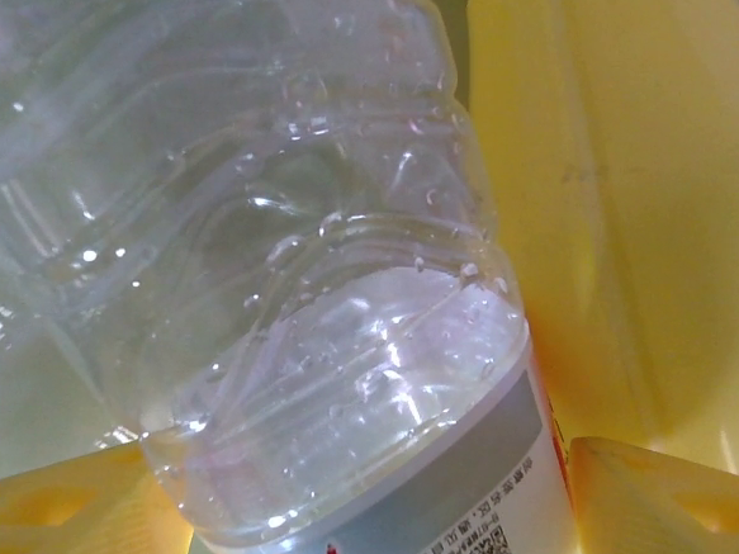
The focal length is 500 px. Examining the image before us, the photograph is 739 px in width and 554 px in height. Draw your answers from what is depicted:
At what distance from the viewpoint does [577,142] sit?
5.24 inches

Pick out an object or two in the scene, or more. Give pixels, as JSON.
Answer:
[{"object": "crushed clear bottle", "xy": [313, 287]}]

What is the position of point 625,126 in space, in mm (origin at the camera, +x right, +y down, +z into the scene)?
(72, -43, 139)

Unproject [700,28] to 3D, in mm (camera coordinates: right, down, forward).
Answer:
(95, -71, 140)

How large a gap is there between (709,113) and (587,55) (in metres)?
0.052

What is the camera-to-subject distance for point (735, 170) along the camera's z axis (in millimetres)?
159

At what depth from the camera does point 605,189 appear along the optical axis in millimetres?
141

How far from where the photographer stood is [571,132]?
13.1 centimetres

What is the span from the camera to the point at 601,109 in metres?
0.134

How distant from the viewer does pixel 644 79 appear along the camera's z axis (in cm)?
13.7

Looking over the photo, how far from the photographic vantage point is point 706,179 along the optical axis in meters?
0.155

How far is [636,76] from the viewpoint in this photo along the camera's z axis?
136mm
